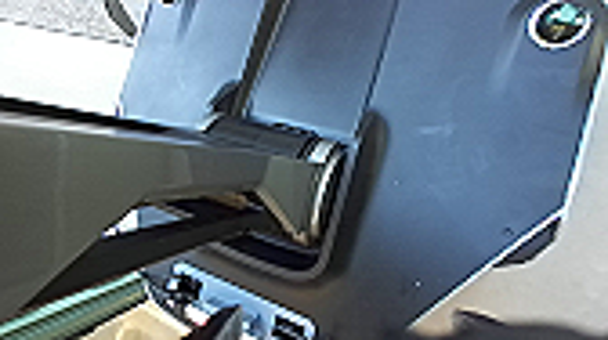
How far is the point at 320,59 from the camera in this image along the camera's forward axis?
1.568 ft

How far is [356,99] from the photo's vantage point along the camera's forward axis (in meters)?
0.44

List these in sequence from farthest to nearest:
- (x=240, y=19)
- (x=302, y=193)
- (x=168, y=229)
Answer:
(x=240, y=19) > (x=302, y=193) > (x=168, y=229)

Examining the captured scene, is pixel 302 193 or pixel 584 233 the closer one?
pixel 302 193

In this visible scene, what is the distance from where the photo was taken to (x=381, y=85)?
406 millimetres

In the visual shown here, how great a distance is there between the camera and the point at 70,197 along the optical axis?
0.386ft

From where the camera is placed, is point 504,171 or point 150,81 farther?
point 150,81

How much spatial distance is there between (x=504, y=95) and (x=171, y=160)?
0.36 metres

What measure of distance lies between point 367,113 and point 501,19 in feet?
0.60

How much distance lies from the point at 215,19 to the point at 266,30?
0.09 metres

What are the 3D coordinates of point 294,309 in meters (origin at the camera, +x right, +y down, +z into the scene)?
(-0.009, 0.174, 0.404)

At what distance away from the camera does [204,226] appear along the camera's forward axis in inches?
8.71

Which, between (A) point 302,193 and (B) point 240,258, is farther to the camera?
(B) point 240,258

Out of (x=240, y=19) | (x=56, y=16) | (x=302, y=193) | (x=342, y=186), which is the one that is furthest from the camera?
(x=56, y=16)

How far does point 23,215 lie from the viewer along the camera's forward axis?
104 millimetres

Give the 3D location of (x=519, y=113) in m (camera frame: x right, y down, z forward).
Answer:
(0.239, -0.061, 0.357)

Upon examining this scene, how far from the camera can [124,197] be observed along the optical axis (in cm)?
13.9

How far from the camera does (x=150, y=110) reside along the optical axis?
53.0 centimetres

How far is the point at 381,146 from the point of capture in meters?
0.40

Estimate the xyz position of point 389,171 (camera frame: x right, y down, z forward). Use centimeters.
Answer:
(10.4, 0.3, 38.9)

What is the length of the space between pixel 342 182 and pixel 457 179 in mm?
132

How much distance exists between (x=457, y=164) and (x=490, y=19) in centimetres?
17.4

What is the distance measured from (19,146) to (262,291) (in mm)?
367
